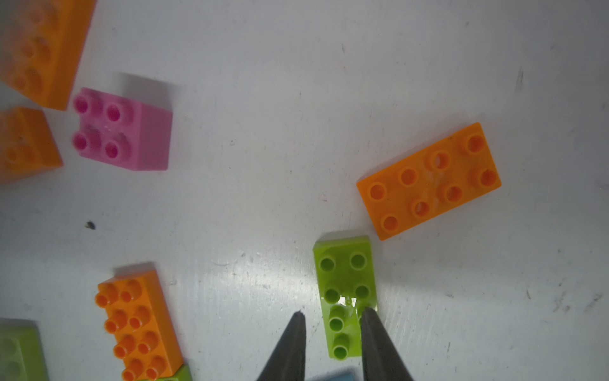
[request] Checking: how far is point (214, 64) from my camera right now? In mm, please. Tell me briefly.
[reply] Measured from the camera, point (214, 64) is 114 millimeters away.
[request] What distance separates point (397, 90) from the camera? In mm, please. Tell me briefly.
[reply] The z-distance from the camera to point (397, 90) is 109 millimeters.
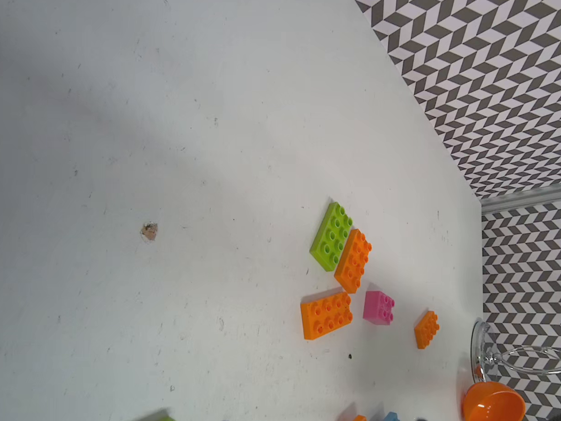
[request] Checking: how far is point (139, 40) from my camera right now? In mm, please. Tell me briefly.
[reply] Measured from the camera, point (139, 40) is 224 millimeters away.
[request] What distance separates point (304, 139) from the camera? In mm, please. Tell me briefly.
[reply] The z-distance from the camera to point (304, 139) is 325 millimeters.
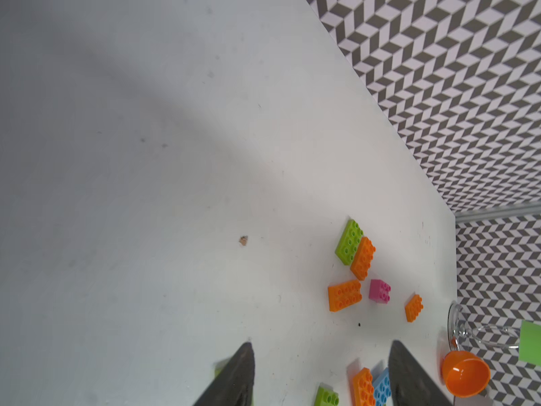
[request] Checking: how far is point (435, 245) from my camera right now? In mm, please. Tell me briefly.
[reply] Measured from the camera, point (435, 245) is 570 millimeters away.
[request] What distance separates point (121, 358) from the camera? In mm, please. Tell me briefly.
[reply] The z-distance from the camera to point (121, 358) is 179 millimeters.
